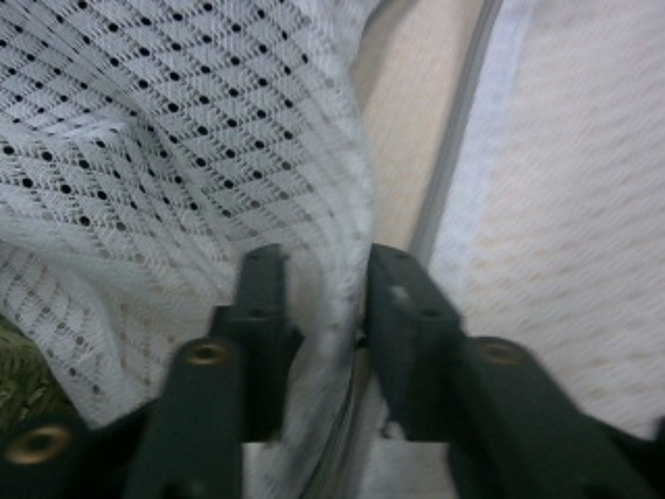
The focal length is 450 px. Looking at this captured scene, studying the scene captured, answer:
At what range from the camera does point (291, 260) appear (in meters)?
0.102

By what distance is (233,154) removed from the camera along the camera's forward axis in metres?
0.107

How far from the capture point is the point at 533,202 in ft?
0.427

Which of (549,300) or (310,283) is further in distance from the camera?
(549,300)

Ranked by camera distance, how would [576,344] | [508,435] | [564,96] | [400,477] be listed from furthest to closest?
[564,96] > [576,344] > [400,477] > [508,435]

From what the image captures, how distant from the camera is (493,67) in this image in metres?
0.144

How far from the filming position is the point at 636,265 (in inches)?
4.91

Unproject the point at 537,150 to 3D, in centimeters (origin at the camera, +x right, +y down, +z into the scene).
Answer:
(5.8, -2.8, 13.5)

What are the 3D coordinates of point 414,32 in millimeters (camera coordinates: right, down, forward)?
(27, -73, 155)

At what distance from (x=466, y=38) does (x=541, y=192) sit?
0.059 meters

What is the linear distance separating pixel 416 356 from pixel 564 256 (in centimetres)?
7.4

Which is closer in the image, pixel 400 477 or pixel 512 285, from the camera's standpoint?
pixel 400 477

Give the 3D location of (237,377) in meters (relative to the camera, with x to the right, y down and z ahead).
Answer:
(-0.014, 0.018, 0.064)

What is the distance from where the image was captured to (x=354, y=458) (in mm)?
90

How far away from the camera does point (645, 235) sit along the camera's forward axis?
0.417 feet

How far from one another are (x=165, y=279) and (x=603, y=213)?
117mm

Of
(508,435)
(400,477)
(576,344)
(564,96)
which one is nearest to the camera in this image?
(508,435)

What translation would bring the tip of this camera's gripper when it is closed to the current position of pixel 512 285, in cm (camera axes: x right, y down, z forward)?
(4.8, 0.2, 0.9)

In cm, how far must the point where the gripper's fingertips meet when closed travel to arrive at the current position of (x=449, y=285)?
3.3

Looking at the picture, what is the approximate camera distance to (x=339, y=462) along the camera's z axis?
9.1 centimetres

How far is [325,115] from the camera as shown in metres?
0.105

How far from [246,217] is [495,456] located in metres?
0.076

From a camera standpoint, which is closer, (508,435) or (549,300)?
(508,435)

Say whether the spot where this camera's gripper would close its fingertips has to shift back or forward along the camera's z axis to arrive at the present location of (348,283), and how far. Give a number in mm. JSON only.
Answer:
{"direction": "back", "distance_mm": 20}

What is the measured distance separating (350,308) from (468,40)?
0.107 m

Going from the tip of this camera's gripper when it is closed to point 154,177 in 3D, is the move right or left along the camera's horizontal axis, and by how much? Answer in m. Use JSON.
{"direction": "left", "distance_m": 0.041}
